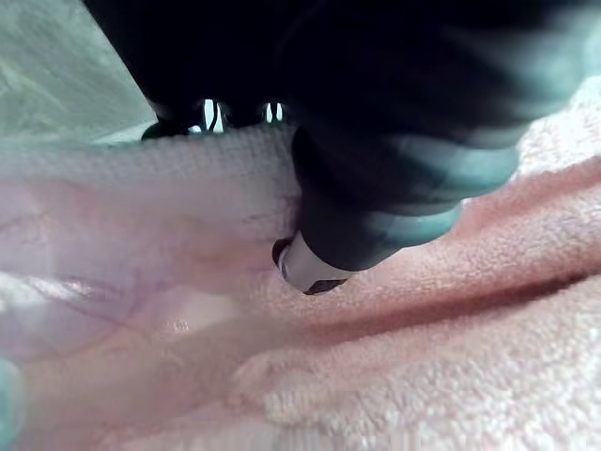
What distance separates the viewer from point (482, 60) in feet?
0.132

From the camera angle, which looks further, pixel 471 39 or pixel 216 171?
pixel 216 171

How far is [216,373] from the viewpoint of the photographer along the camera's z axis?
0.125 m

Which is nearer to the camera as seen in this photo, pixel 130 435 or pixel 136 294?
pixel 130 435

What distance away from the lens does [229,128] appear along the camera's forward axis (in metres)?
0.107

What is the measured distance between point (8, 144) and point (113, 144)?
99 mm

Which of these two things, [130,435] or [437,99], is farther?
[130,435]

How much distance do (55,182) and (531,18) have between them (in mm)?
170

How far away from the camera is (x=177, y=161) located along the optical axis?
0.107 metres

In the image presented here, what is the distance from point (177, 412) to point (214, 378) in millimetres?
18

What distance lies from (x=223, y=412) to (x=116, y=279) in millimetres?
81

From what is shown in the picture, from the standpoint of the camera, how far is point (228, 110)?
9.8 cm

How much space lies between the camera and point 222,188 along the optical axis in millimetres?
106

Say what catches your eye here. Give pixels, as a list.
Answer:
- towel (423,357)

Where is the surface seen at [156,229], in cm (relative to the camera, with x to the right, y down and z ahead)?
(-7.0, -0.2, 13.1)

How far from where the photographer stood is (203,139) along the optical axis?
10.5cm

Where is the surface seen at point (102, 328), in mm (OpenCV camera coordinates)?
(-96, 45, 133)

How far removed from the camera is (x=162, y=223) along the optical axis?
0.419ft
